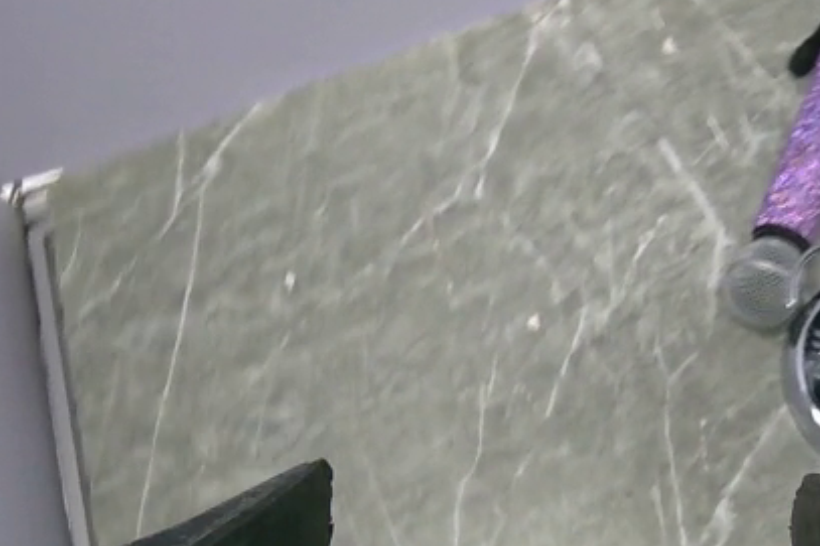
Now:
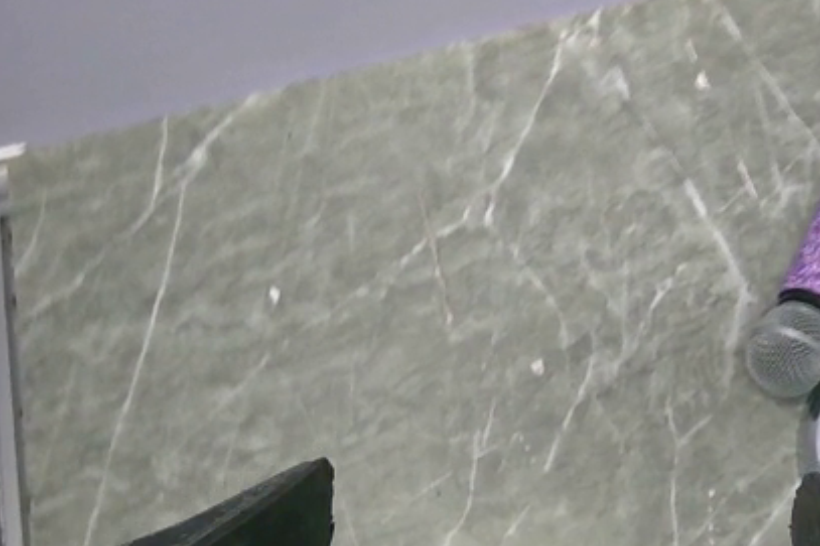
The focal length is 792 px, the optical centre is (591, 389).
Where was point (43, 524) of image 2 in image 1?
[102, 502]
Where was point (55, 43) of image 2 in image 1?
[78, 73]
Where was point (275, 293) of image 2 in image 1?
[290, 278]
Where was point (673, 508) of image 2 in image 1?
[668, 440]
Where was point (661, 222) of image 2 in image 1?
[640, 180]
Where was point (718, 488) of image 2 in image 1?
[709, 418]
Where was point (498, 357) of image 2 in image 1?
[497, 317]
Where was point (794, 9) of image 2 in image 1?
out of view
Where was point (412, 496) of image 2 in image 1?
[426, 449]
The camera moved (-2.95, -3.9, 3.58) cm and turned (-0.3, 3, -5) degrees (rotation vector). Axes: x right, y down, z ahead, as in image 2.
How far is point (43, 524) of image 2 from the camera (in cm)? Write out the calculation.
Same point in image 1: (102, 502)
Lens distortion: too large to triangulate
Depth ≈ 47.8 cm
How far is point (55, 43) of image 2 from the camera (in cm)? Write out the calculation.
Same point in image 1: (78, 73)
Lens distortion: too large to triangulate
Depth ≈ 50.8 cm
